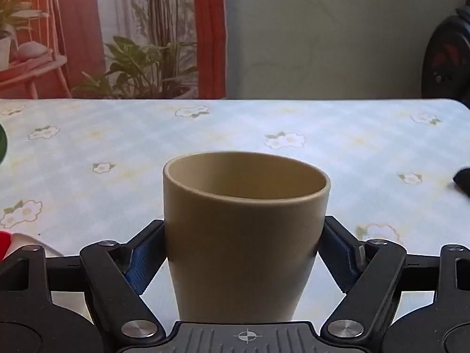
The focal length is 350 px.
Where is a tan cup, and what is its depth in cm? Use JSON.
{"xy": [246, 234], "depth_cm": 9.9}
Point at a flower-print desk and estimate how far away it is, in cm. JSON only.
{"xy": [352, 145], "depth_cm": 36.0}
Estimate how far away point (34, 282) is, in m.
0.066
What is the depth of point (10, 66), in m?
0.754
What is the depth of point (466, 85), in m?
0.906
